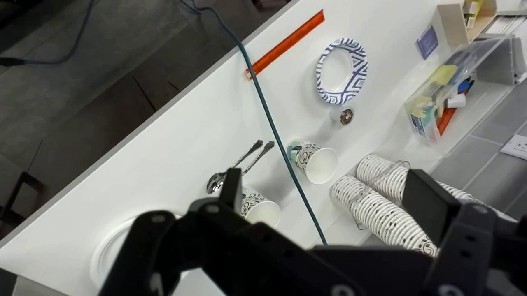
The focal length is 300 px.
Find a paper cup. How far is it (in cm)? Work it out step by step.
Location: (315, 159)
Edges: (306, 176), (315, 144)
Size in the image = √((315 − 306)² + (176 − 144)²) = 33 px
Real size ≈ 7.4 cm
Distance = focal length × real size / size in the image = 300 × 7.4 / 33 = 67.3 cm
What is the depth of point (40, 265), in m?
0.567
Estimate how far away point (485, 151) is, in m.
0.841
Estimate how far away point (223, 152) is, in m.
0.663
